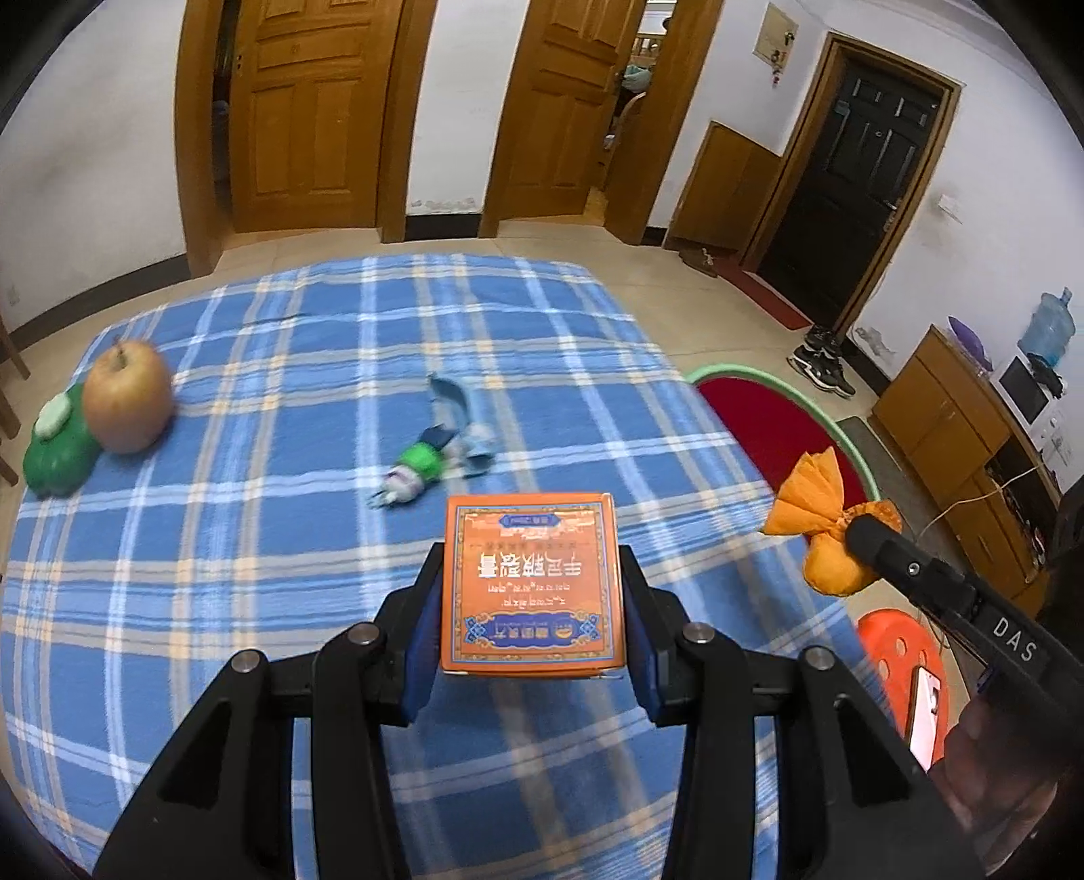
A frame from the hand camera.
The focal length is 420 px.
Pushing the peel near <824, 524> to the orange box near <532, 583> moves it, in depth from the camera, closer
From the camera's view, relative to the orange box near <532, 583>, the peel near <824, 524> is on the right.
